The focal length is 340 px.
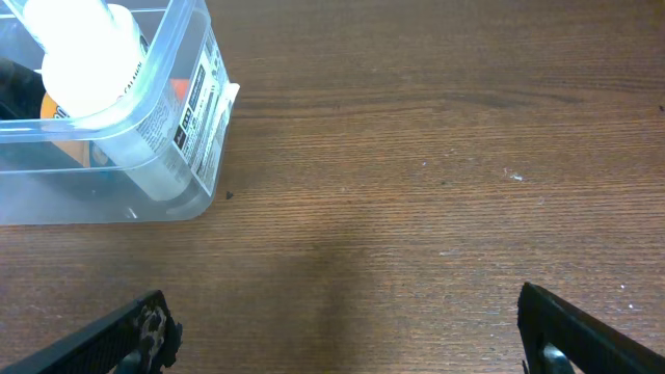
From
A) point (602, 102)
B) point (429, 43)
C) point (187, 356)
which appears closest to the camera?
point (187, 356)

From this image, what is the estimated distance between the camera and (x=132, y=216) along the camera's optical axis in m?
0.20

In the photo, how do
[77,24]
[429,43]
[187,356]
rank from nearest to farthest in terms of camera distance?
1. [77,24]
2. [187,356]
3. [429,43]

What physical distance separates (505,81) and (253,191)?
204 millimetres

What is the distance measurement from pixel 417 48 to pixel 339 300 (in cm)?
21.3

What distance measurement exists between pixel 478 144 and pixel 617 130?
9.5 centimetres

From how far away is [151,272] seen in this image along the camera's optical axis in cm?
19.3

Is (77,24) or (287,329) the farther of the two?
(287,329)

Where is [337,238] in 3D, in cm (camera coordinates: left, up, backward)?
(-0.4, -3.1, -19.7)

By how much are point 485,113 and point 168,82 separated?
7.99 inches

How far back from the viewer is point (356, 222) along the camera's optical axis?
0.661 ft

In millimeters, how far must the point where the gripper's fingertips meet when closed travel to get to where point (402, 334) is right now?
92

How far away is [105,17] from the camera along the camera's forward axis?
13.8 cm

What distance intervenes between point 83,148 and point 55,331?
0.358 ft

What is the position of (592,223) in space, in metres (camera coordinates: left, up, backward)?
(-0.152, -0.022, -0.192)

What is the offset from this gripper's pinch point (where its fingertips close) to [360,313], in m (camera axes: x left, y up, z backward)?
(-0.016, -0.032, -0.081)

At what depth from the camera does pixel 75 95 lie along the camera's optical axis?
0.452 ft

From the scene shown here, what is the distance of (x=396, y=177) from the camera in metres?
0.22

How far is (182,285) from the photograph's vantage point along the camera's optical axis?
0.618ft

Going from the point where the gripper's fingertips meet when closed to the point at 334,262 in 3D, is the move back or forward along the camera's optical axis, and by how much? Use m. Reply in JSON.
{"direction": "forward", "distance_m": 0.095}

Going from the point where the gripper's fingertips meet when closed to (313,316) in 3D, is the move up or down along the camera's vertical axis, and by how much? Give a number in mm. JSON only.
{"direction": "down", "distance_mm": 33}

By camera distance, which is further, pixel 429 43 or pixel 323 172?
pixel 429 43

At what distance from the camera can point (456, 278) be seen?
0.594ft

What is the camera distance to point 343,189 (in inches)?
8.40

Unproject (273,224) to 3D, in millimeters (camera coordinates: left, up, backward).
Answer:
(34, -24, -204)

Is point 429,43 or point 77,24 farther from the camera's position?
point 429,43

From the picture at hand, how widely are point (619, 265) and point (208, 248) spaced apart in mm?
228
